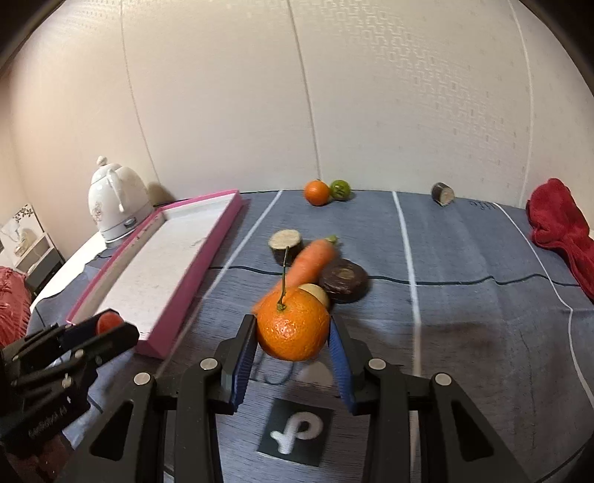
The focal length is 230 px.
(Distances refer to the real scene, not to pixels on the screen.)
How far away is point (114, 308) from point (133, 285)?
4.5cm

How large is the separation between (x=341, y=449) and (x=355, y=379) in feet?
0.254

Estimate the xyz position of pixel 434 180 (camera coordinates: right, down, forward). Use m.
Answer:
(0.228, -0.129, 0.302)

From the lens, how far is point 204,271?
0.245 metres

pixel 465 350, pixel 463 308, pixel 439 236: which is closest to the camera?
pixel 465 350

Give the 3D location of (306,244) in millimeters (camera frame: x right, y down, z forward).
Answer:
(15, -18, 263)

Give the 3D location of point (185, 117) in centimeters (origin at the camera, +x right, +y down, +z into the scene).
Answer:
(-21.1, -27.8, 34.6)

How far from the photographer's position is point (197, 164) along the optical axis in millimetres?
411

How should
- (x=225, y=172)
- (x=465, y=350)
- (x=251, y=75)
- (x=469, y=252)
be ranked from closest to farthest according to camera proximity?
(x=465, y=350), (x=469, y=252), (x=251, y=75), (x=225, y=172)

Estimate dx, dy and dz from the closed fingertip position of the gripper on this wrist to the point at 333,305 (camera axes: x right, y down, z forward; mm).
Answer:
(33, 2, 60)

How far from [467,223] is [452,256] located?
8.8 centimetres

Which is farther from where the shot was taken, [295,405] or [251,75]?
[251,75]

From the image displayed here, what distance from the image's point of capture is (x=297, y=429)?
11.5cm

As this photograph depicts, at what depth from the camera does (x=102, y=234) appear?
372 mm

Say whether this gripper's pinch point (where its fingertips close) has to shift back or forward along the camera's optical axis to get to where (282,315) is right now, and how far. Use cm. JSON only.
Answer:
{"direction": "back", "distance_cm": 2.4}

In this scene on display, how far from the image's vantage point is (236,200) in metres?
0.352

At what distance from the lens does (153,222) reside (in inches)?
15.00

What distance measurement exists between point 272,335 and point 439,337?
0.131 metres

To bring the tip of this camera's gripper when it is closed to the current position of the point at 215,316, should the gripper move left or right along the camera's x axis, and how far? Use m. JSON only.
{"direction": "left", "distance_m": 0.074}

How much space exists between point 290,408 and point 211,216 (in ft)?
1.077

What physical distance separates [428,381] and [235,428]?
0.403 ft

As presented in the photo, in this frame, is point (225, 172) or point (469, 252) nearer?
point (469, 252)

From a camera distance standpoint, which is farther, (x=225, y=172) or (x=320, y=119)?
(x=225, y=172)

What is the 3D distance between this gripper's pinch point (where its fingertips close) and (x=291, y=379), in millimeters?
49

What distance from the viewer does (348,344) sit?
0.091 metres

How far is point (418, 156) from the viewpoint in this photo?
0.288 meters

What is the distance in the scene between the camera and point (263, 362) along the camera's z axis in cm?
15.8
